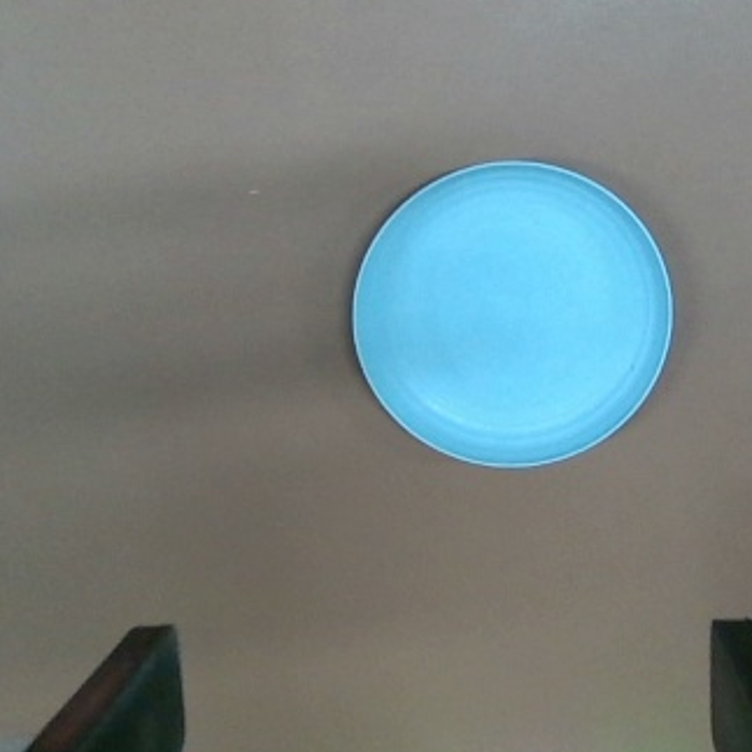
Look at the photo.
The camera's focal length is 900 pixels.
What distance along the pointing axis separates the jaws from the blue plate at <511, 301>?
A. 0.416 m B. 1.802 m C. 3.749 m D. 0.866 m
A
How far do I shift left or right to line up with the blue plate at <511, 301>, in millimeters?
16 mm to the right
